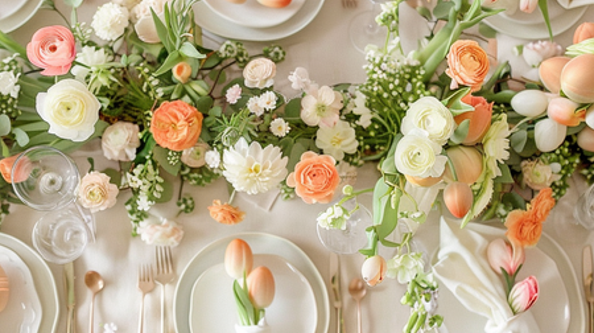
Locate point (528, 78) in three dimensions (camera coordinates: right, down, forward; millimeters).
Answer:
(590, -224, 1502)

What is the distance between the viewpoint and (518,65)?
1520mm

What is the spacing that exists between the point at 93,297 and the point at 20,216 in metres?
0.27

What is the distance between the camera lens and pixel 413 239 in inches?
56.3

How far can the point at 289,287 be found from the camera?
1.41m

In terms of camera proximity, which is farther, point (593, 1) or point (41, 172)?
point (593, 1)

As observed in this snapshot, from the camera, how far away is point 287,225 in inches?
56.8

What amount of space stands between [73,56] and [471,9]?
2.58 feet

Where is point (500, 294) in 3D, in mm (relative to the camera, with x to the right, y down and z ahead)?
(481, 301, 1393)

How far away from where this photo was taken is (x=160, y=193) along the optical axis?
135cm

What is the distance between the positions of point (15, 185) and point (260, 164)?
516 millimetres

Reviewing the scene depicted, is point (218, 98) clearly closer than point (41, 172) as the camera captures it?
No

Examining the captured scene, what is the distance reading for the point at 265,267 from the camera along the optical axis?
53.8 inches

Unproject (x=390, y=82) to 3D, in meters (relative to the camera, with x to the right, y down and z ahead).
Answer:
(0.21, -0.19, 1.31)

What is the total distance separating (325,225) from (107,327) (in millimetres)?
663

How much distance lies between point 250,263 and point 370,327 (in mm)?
350

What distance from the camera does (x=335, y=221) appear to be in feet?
3.49

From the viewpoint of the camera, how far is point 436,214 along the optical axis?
147 centimetres

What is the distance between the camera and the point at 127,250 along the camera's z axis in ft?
4.61

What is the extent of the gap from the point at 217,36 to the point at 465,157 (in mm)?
690
